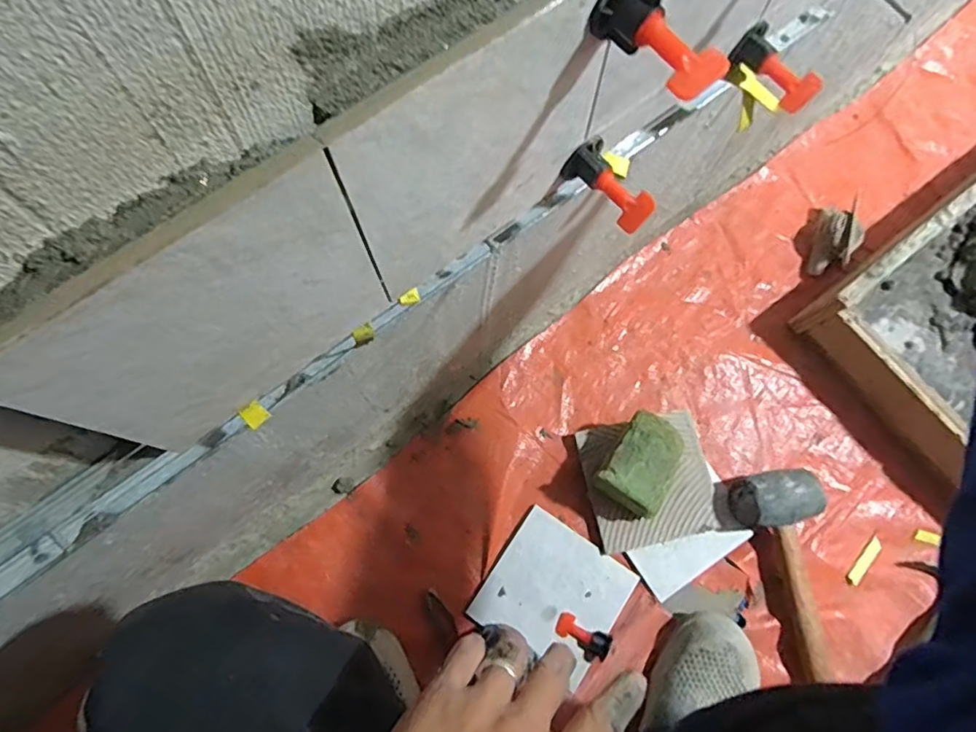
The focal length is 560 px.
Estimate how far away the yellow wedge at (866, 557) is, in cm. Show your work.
Opposite edges: (878, 539), (849, 584)
True size ≈ 6.5 cm
Size in the image = √((878 - 849)² + (584 - 539)²) = 54 px
Depth = focal length · true size / size in the image = 560 · 6.5 / 54 = 67.4 cm
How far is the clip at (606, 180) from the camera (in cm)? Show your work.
Opposite edges: (573, 151), (647, 219)
True size ≈ 6.2 cm
Size in the image = √((647 - 573)² + (219 - 151)²) = 100 px
Depth = focal length · true size / size in the image = 560 · 6.2 / 100 = 34.7 cm
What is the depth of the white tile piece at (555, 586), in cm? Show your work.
Opposite edges: (502, 550), (612, 627)
True size ≈ 15.9 cm
Size in the image = √((612 - 502)² + (627 - 550)²) = 134 px
Depth = focal length · true size / size in the image = 560 · 15.9 / 134 = 66.4 cm
